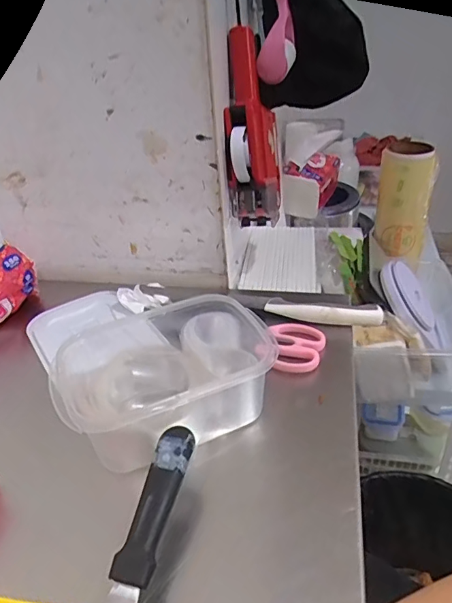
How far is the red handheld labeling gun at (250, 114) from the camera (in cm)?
62.2
